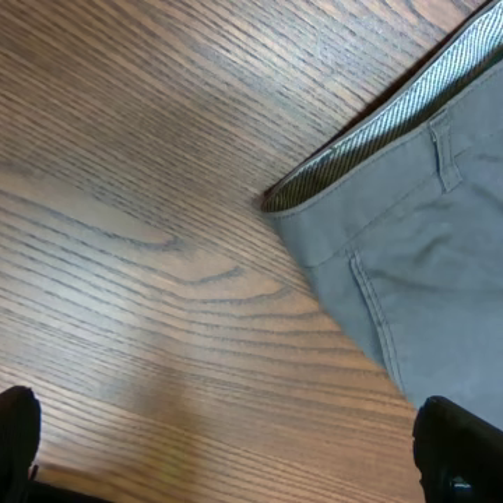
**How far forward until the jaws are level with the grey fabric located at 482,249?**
16.5 cm

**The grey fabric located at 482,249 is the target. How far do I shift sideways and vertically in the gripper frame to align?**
right 14.6 cm / down 4.1 cm

